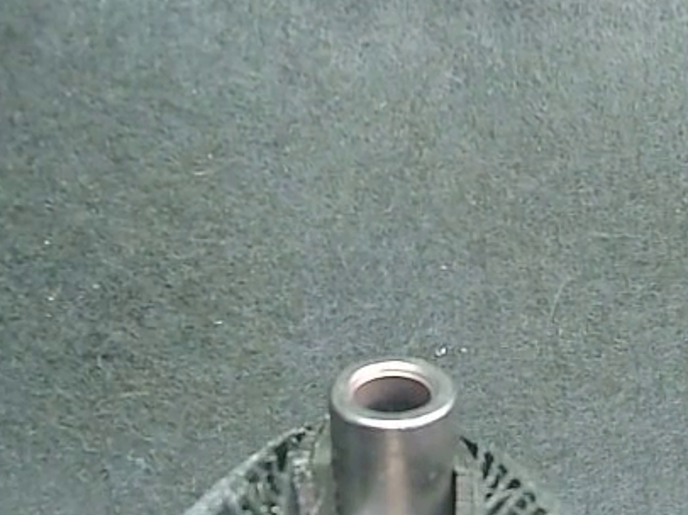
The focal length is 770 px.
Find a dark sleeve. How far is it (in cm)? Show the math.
Position in the image: (390, 503)
Edge pixels: (333, 487), (454, 483)
Apparent size = sqrt((454 - 333)**2 + (487 - 483)**2) = 121 px
Actual size ~ 1.8 cm
Distance from the camera = focal length * actual size / apparent size = 770 * 1.8 / 121 = 11.5 cm
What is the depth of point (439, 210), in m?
0.184
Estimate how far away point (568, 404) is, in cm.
19.2
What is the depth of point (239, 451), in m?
0.171
